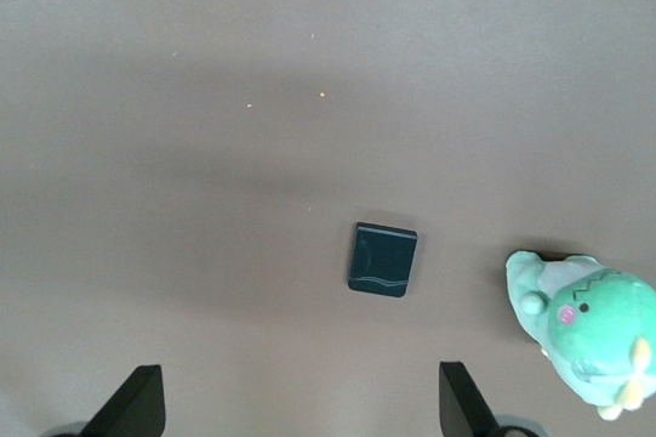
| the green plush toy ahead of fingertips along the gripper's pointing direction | 9 in |
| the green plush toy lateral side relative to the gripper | right |
